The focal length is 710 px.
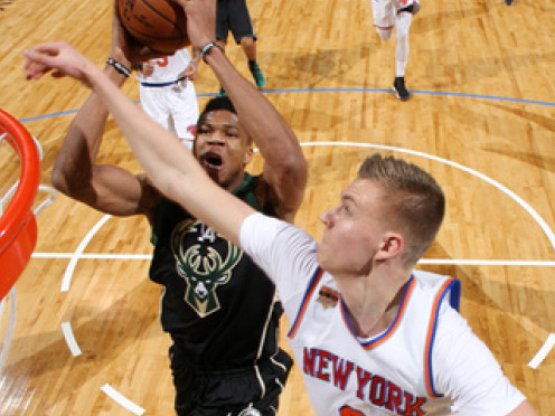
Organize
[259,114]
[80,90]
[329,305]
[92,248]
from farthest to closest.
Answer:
[80,90]
[92,248]
[259,114]
[329,305]

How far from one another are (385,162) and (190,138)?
4072 millimetres

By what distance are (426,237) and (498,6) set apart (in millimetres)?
8991

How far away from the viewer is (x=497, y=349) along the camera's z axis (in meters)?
4.65

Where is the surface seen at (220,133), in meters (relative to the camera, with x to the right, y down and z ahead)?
(-0.24, -0.31, 3.00)

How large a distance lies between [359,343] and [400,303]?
166 mm

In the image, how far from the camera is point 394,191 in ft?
6.50

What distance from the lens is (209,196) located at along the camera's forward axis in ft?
7.42

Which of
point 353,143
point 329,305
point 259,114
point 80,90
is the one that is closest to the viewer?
point 329,305

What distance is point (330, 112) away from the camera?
7.50m

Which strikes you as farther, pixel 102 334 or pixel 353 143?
pixel 353 143

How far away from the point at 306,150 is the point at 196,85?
206cm

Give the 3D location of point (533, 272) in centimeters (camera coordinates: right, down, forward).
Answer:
(185, 47, 531)

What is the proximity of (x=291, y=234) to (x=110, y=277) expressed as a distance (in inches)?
131

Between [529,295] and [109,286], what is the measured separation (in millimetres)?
2996

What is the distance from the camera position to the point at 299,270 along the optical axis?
7.26 ft

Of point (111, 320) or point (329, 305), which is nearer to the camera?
point (329, 305)

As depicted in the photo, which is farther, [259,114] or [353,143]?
[353,143]

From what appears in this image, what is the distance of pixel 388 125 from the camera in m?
7.21

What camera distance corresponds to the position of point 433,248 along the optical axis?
18.2 feet

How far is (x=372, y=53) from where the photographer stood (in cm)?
884

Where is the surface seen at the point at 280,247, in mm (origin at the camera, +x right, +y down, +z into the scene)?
(8, 123, 2221)

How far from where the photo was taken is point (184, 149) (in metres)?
2.32
